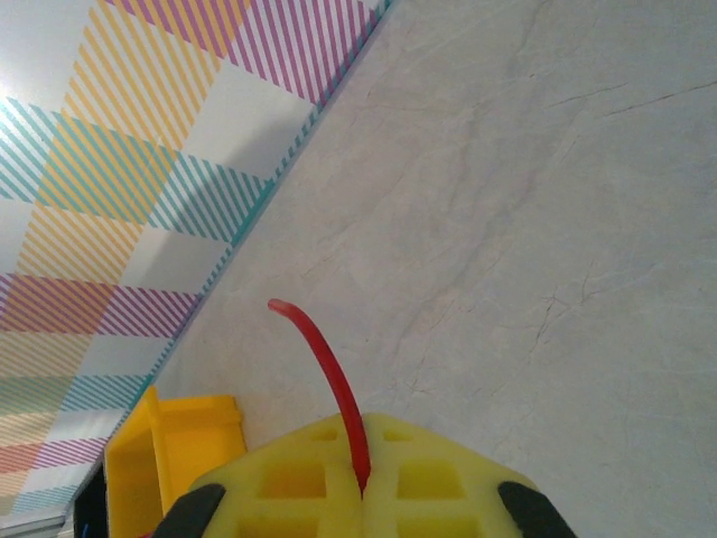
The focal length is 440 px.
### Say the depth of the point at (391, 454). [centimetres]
around 7.2 centimetres

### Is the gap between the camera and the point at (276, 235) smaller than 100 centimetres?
yes

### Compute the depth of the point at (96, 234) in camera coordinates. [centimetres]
around 40.2 centimetres

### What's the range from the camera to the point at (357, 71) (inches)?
around 13.2 inches

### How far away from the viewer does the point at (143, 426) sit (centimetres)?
around 38.6 centimetres

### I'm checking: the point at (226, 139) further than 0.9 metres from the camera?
no

